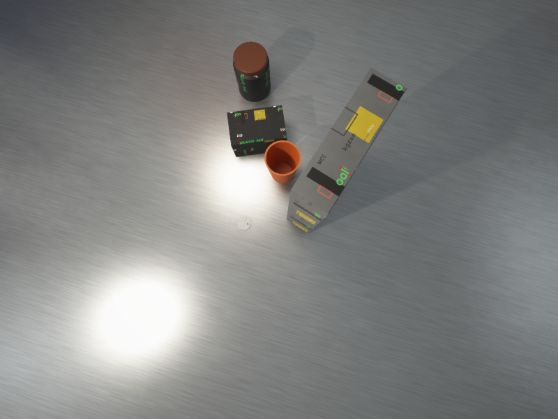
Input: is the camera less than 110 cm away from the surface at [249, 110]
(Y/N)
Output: Y
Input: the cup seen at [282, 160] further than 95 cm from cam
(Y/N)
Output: N
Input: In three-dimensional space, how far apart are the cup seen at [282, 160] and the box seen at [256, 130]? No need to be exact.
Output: 9 cm
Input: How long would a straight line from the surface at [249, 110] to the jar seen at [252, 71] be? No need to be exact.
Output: 7 cm
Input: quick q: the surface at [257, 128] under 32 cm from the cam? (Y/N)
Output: N
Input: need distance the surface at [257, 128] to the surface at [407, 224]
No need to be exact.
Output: 37 cm
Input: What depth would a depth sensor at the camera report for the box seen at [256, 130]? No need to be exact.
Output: 64 cm
